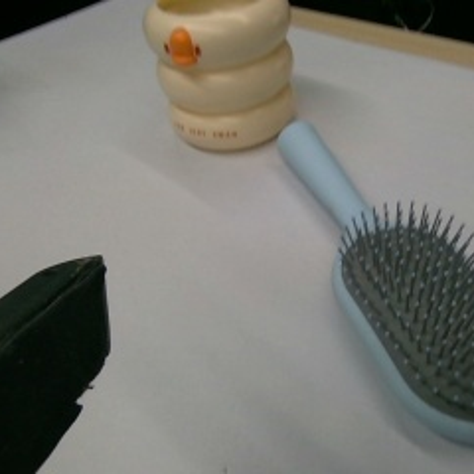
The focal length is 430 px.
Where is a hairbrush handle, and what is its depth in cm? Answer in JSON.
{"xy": [307, 155], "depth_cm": 28.5}
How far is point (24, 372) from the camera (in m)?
0.061
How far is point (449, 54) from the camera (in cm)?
45.8
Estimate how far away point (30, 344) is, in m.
0.062
